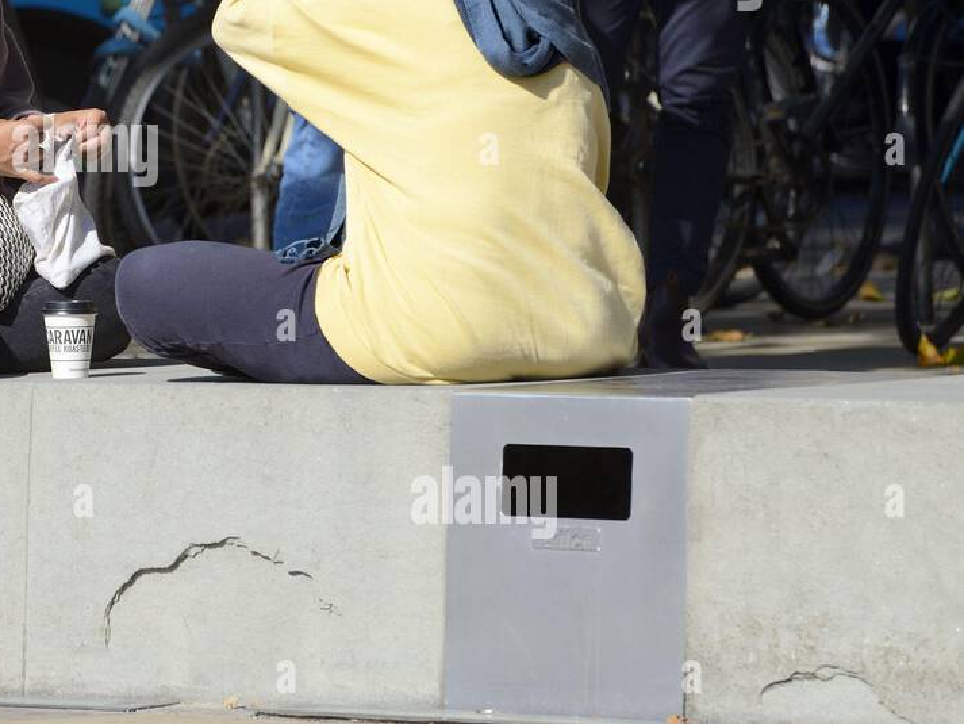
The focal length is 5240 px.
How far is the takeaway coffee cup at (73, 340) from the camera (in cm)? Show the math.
Edges: (68, 300), (68, 380)
Real span: about 13.5 cm
Apparent span = 380 - 300 = 80 px
Distance from the camera = focal length * real span / apparent span = 5240 * 13.5 / 80 = 884.2 cm
